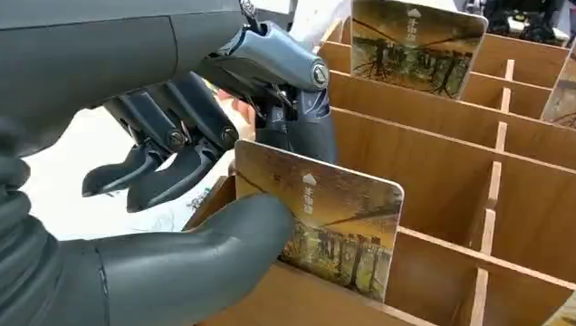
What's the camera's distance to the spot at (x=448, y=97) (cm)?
Close to 18.4 centimetres.
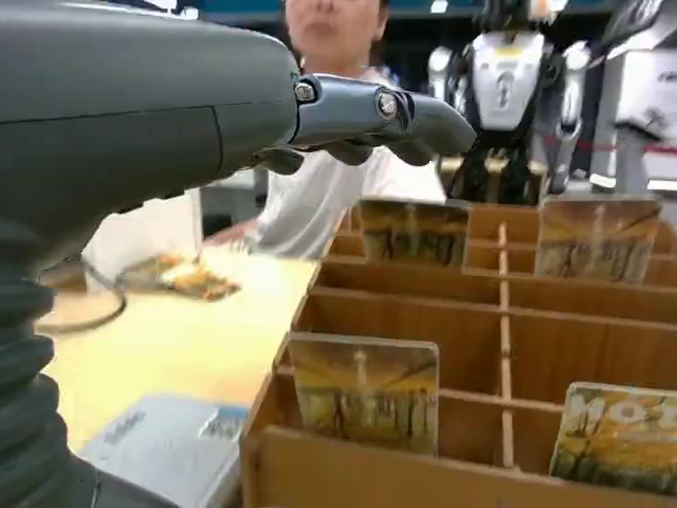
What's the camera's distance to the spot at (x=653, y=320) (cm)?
Close to 21.5 centimetres.
